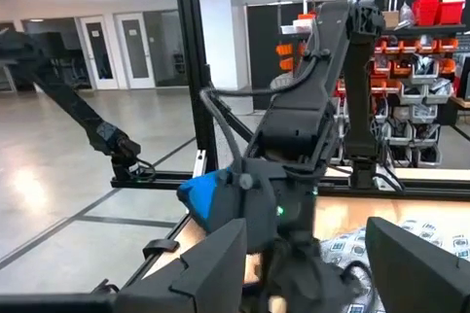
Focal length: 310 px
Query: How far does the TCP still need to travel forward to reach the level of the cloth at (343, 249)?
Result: 29.0 cm.
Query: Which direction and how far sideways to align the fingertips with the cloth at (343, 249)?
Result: Right by 8.9 cm.
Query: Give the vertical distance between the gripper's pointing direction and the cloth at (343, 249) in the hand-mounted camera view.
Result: Down by 20.2 cm.
